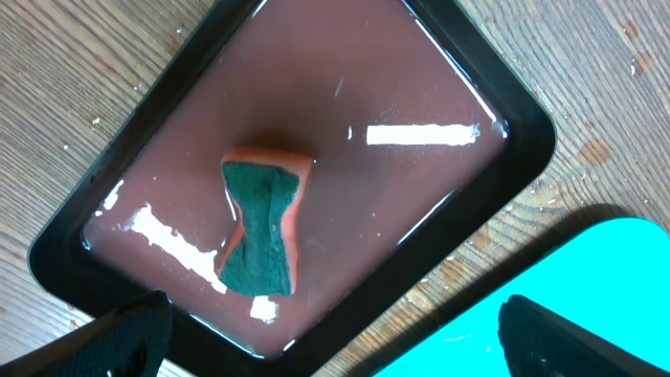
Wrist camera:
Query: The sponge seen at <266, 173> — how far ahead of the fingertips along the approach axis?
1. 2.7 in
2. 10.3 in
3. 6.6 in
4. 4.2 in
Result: 4
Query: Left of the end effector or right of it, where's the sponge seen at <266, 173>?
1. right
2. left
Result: 2
